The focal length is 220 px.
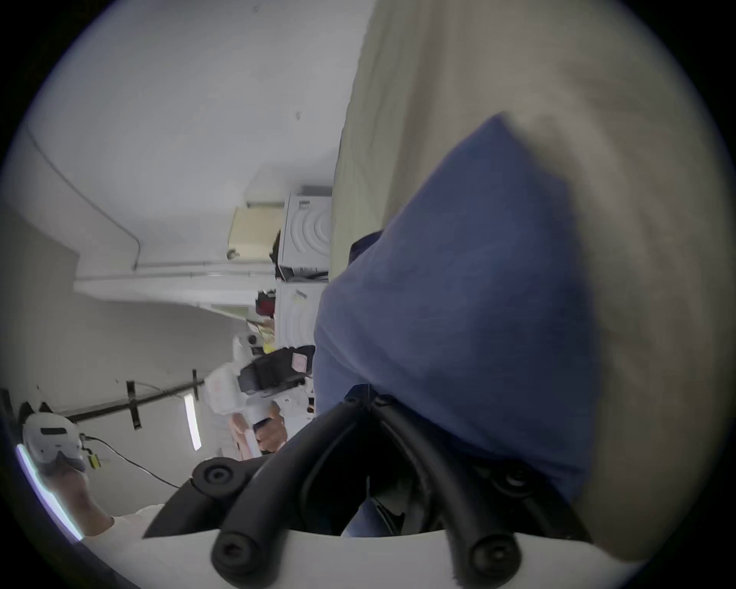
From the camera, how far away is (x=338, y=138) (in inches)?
43.69

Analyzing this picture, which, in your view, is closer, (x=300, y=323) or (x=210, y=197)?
(x=300, y=323)

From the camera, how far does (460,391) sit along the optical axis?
7.3cm

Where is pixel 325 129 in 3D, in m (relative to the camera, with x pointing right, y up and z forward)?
(-0.250, 0.976, 1.030)

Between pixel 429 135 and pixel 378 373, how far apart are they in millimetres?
144

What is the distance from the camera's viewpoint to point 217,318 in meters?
2.653

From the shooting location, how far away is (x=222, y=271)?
2158mm

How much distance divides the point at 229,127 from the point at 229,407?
57.90 inches

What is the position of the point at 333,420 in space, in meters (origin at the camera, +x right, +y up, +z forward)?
(-0.013, -0.048, 0.073)

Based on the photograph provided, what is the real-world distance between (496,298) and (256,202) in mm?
2148

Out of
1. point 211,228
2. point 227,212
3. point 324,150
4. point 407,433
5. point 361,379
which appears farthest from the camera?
point 211,228

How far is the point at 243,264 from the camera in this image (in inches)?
86.88

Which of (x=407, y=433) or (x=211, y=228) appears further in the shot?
(x=211, y=228)

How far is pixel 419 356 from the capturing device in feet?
0.292

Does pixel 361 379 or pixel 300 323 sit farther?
pixel 300 323

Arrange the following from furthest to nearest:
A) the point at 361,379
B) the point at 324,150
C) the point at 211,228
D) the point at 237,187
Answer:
1. the point at 211,228
2. the point at 237,187
3. the point at 324,150
4. the point at 361,379

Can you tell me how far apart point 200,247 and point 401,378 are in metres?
2.982

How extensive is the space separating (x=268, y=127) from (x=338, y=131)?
0.428 metres

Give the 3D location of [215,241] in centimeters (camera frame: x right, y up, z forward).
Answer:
(-188.0, 65.8, 221.1)

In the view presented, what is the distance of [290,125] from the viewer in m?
0.973

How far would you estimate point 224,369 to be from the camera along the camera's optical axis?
0.813 ft

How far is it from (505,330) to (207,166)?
1903 millimetres

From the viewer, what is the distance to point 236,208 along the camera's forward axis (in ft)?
5.759
